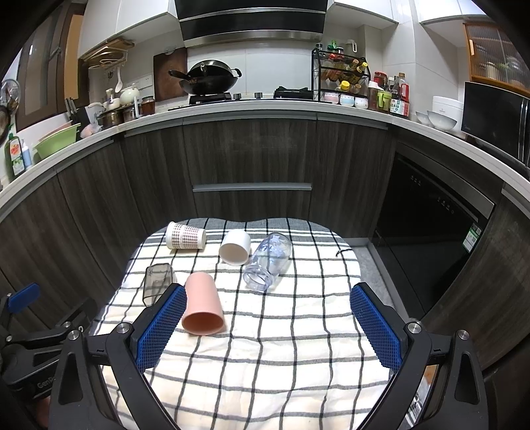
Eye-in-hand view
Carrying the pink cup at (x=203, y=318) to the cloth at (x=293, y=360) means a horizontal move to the right in the frame.
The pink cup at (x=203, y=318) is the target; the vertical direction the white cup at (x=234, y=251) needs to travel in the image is down.
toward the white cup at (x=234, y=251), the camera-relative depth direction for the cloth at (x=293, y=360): farther
